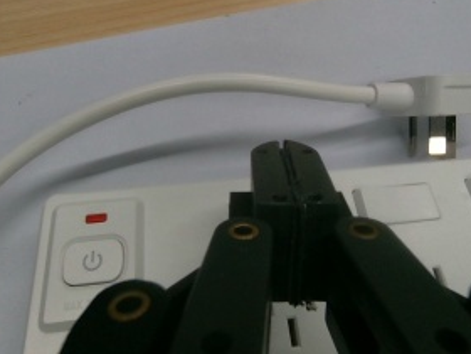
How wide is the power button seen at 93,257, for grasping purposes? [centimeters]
1.8 centimetres
